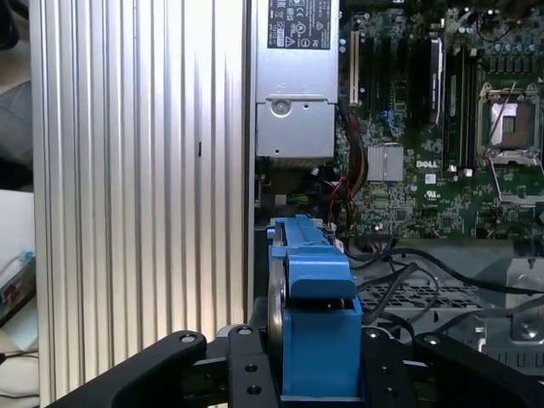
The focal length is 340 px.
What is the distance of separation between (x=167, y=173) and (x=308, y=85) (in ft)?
0.794

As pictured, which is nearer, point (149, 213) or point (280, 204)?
point (280, 204)

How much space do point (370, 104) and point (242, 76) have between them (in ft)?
0.543

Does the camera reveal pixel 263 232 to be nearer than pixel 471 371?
No

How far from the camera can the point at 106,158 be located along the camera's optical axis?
438 millimetres

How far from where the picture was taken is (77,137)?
0.438 metres

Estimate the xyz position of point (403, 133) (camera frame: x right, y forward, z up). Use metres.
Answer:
(0.164, 0.416, 0.094)

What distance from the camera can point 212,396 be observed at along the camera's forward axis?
102mm

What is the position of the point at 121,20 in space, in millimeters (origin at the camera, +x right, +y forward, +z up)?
(-192, 428, 241)

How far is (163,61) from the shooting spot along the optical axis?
431mm

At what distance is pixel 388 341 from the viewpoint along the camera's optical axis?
10.9 centimetres

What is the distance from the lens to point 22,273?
0.522 metres

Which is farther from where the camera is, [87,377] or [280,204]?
[87,377]

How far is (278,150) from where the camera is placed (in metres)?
0.271

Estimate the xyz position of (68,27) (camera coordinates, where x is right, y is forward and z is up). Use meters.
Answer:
(-0.261, 0.428, 0.233)

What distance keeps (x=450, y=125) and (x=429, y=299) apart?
21.0 centimetres

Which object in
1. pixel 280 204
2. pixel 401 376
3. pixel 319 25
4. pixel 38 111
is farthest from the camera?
pixel 38 111

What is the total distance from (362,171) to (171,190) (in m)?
0.241

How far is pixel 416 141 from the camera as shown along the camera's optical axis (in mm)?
417

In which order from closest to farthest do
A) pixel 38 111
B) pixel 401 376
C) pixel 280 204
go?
pixel 401 376 → pixel 280 204 → pixel 38 111

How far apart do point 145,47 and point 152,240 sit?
0.821ft

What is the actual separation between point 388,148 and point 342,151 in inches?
2.27

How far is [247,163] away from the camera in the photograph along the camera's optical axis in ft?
0.885
